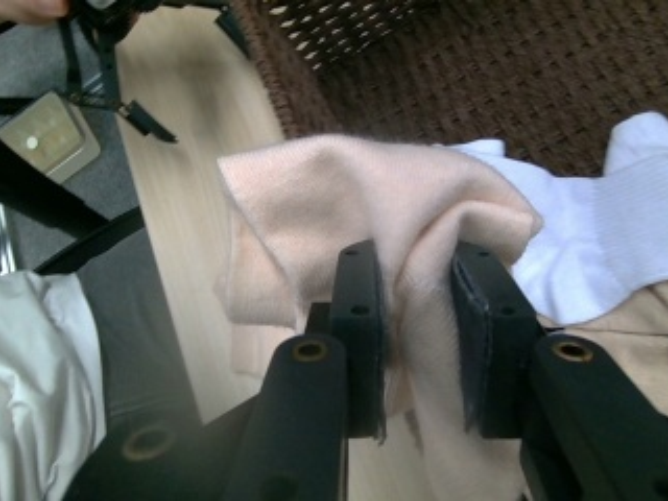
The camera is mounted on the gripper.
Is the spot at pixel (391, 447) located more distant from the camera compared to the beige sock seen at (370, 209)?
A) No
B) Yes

B

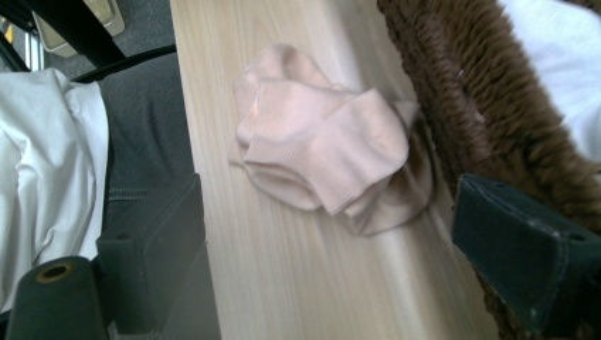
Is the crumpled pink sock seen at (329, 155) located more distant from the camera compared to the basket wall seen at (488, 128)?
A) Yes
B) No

A

